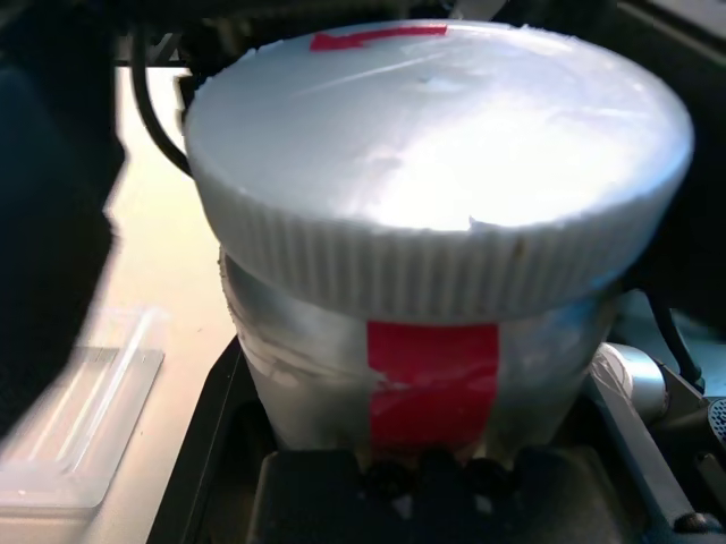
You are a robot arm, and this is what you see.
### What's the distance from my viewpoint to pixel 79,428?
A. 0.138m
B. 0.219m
B

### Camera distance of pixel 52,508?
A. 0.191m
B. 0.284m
A

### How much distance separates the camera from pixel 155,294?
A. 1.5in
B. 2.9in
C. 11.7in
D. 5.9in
C

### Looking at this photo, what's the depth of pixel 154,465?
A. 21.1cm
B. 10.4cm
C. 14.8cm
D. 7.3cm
A

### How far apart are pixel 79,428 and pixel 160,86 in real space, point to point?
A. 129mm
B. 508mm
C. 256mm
B

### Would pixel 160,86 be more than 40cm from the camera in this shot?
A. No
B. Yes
B

